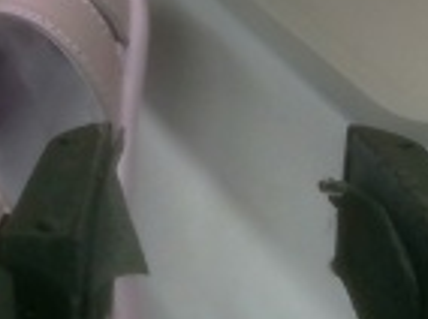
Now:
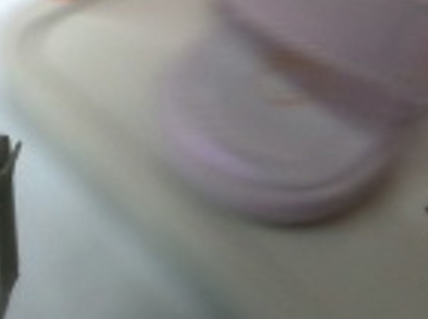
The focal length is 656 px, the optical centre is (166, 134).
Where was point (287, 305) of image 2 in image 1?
out of view
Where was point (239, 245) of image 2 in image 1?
out of view
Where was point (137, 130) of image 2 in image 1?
out of view
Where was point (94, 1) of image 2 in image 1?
out of view
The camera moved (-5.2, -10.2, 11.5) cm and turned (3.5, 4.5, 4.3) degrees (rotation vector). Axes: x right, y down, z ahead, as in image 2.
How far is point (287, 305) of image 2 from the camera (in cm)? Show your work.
In image 1: out of view, so can't triangulate
Depth ≈ 13.1 cm
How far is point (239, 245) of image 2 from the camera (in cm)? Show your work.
In image 1: out of view, so can't triangulate
Depth ≈ 13.9 cm
